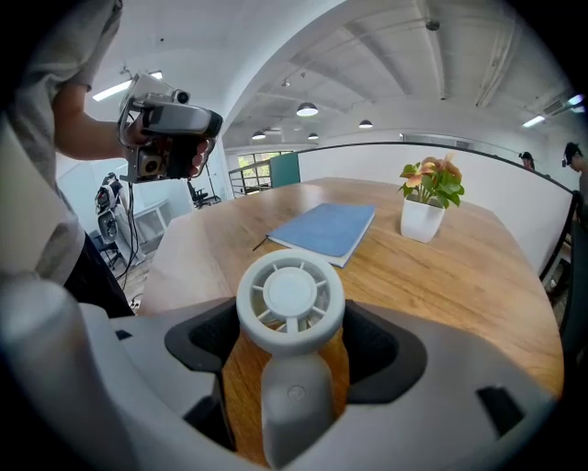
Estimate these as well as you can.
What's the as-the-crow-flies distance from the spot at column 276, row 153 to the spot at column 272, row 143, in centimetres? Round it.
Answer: It comes to 40 cm.
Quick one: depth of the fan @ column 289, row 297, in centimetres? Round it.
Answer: The depth is 9 cm.
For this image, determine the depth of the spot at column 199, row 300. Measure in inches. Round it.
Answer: Approximately 6 in.
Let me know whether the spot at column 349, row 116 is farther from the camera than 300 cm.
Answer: Yes
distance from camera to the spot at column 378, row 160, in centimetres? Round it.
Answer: That's 67 cm.
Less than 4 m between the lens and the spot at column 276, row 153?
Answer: No
